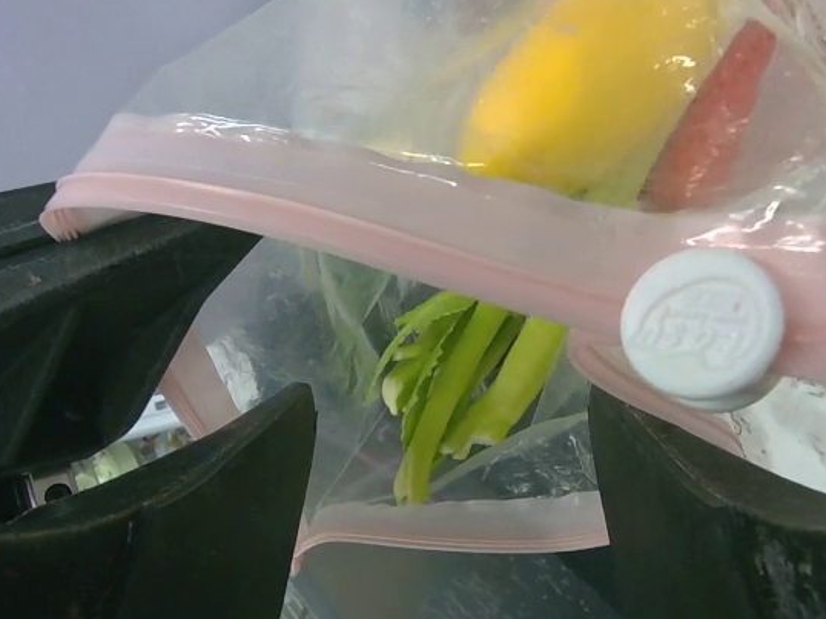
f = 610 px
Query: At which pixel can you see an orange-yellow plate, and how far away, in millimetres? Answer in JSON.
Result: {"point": null, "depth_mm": null}
